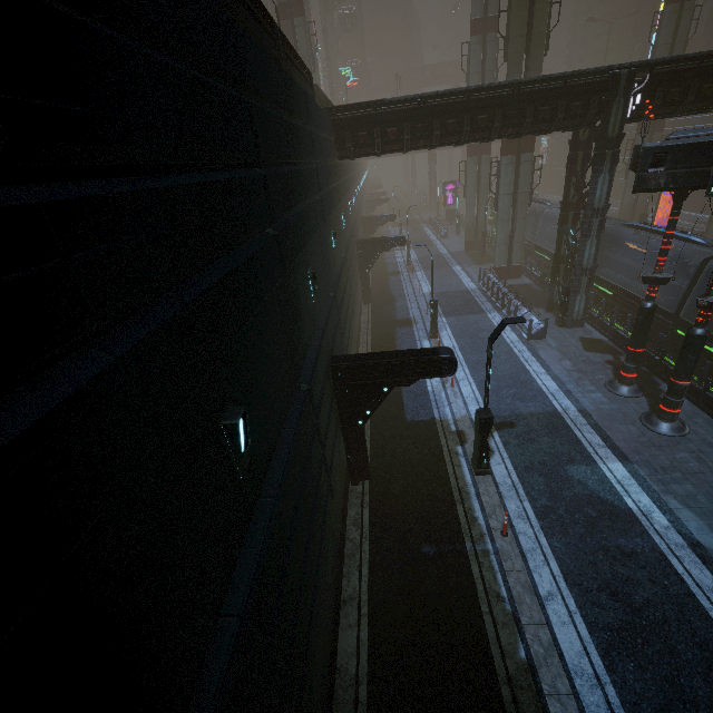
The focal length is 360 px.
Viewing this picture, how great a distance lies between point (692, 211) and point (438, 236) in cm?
2990

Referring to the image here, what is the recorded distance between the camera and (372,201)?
52.2 metres

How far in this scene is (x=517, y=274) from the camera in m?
29.2

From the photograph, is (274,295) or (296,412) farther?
(296,412)

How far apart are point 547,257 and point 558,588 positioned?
26.1 m

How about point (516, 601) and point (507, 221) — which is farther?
point (507, 221)

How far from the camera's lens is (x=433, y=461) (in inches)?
517

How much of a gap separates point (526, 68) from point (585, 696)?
99.5ft

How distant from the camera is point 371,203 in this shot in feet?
172

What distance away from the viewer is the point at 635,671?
24.4 feet

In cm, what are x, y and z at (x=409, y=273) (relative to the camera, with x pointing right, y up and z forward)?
(509, 798, 3428)

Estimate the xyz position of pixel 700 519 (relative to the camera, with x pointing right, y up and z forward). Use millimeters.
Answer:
(9723, -4617, 10086)

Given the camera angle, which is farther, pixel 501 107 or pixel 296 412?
pixel 501 107

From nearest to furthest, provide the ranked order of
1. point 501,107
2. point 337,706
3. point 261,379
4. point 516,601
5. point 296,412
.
point 261,379 → point 296,412 → point 337,706 → point 516,601 → point 501,107

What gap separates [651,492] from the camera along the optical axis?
36.1ft

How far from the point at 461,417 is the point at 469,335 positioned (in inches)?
310

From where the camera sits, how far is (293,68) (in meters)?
10.9

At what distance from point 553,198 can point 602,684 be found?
74.2m

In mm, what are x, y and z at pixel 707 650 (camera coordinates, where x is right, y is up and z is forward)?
(7499, -6263, 7605)

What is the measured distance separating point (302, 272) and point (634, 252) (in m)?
20.4

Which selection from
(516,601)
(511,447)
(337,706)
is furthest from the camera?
(511,447)

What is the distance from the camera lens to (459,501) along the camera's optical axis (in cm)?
1151

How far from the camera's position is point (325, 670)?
7773mm
